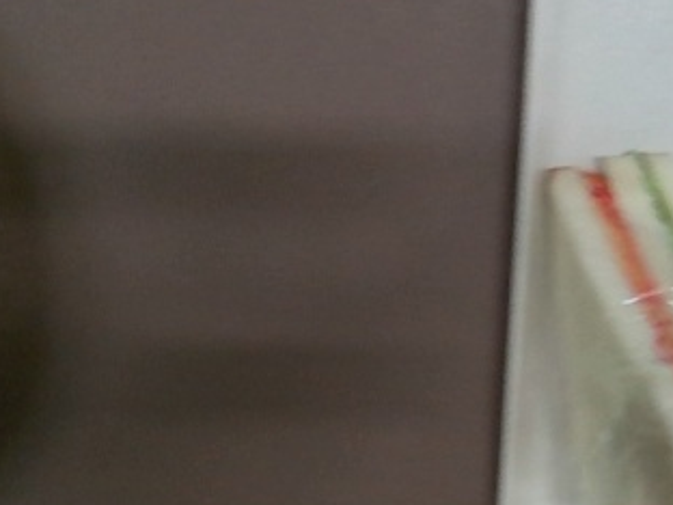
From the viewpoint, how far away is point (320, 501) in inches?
14.14

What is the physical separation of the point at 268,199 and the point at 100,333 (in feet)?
0.304

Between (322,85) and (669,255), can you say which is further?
(322,85)

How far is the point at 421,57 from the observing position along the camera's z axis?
0.312 metres

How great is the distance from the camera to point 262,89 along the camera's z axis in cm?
32.4

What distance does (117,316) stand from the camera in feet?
1.162

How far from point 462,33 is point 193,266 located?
14.0cm

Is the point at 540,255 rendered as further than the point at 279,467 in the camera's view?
No

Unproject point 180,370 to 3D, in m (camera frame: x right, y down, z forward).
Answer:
(-0.064, 0.049, 0.355)

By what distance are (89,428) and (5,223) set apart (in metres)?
0.093

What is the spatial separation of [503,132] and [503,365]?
0.093 m

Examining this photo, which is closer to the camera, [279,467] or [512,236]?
[512,236]

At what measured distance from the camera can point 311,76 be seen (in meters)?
0.320

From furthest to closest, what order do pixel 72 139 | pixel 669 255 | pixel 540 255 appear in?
pixel 72 139, pixel 540 255, pixel 669 255

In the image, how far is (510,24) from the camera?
0.998 ft

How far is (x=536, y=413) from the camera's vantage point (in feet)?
1.083

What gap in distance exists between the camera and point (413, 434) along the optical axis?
34.6 cm

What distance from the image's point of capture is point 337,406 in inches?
13.71

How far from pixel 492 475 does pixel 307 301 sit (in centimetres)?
10.7

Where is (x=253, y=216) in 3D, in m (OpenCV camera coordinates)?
(-0.032, -0.014, 0.336)

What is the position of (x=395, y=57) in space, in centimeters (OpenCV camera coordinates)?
(2.3, -7.3, 31.4)

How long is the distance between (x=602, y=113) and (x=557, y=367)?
101 millimetres

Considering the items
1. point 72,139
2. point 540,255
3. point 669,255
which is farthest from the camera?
point 72,139
